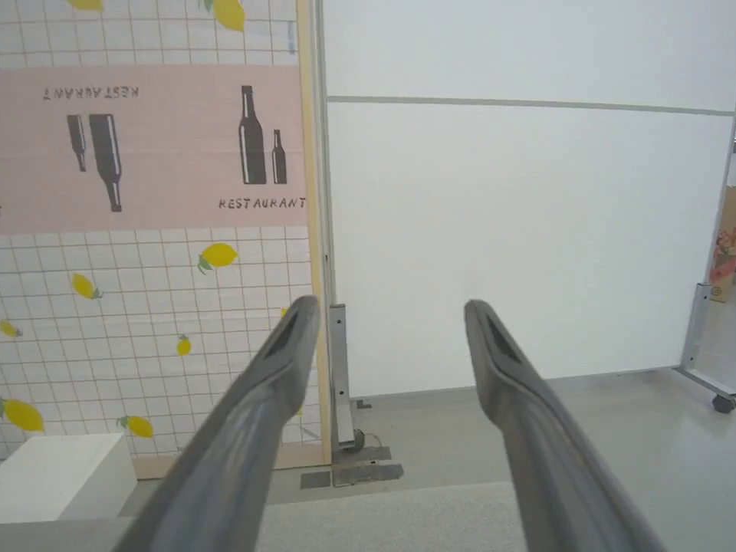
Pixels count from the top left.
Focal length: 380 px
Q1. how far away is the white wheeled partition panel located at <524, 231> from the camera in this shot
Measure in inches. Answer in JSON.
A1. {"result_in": 40.7}

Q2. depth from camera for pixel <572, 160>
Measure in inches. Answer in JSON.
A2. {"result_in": 39.1}

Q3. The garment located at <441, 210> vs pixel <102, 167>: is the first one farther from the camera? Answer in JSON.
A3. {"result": null}

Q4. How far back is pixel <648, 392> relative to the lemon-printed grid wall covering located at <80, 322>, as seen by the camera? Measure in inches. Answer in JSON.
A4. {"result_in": 15.1}

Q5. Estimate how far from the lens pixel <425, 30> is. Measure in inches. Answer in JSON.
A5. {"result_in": 34.6}

